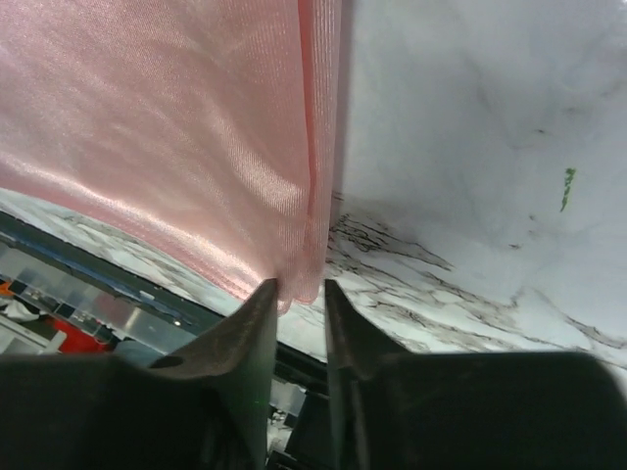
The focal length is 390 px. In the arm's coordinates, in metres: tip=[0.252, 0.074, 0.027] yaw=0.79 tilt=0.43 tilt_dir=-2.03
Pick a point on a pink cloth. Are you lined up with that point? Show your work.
Pink cloth: pixel (172, 119)
Spot straight below the gripper: (306, 275)
Gap right in the image ≈ -0.044 m
Gap up in the image ≈ 0.058 m
Image right, in the arm's axes = (cos(yaw), sin(yaw)) = (cos(0.79), sin(0.79)) = (0.704, 0.710)
Image up, in the arm's axes = (-sin(yaw), cos(yaw)) = (-0.710, 0.704)
Move = gap right × image right + gap up × image up = -0.044 × (0.704, 0.710) + 0.058 × (-0.710, 0.704) = (-0.072, 0.010) m
New position = tip + move = (0.252, 0.074) + (-0.072, 0.010) = (0.180, 0.084) m
Length of the move = √((-0.072)² + 0.010²) = 0.073 m
Lined up (within 0.02 m)? 0.073 ≥ 0.02, so no
